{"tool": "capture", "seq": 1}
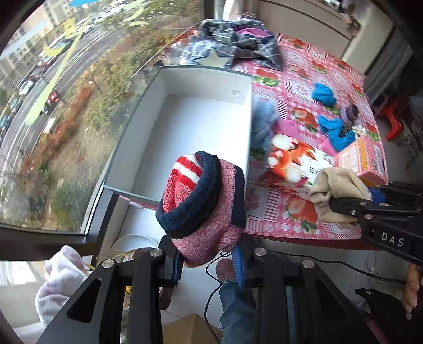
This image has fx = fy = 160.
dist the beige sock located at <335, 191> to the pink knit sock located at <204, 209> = 13 cm
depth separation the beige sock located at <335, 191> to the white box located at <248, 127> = 12 cm
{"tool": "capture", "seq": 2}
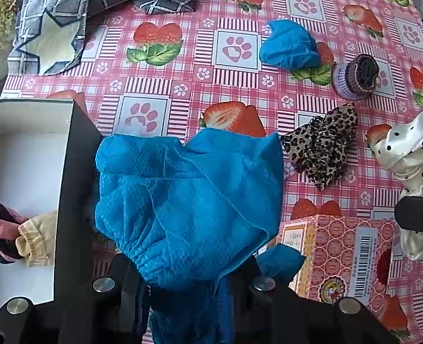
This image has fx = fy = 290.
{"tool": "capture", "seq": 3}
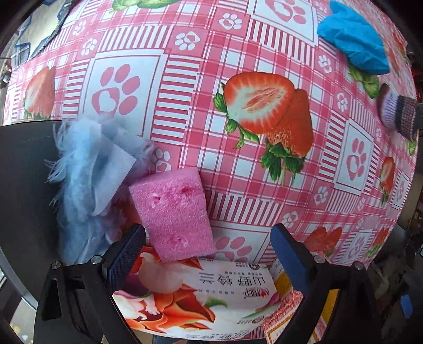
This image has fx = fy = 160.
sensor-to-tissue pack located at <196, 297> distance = 10 cm
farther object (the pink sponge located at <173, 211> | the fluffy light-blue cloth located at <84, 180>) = the pink sponge
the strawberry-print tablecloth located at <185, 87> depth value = 10 cm
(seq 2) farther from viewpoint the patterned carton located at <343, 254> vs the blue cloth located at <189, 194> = the patterned carton
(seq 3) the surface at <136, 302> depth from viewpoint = 8 cm
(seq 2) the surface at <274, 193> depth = 9 cm
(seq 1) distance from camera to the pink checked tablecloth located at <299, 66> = 44 cm
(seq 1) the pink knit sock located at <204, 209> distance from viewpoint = 8 cm
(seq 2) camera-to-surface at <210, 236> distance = 8 cm
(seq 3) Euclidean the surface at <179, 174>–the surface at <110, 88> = 9 cm
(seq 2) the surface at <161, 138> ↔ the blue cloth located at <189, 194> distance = 3 cm
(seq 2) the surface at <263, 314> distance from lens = 7 cm
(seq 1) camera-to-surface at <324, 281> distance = 5 cm
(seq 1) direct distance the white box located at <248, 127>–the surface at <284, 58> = 51 cm
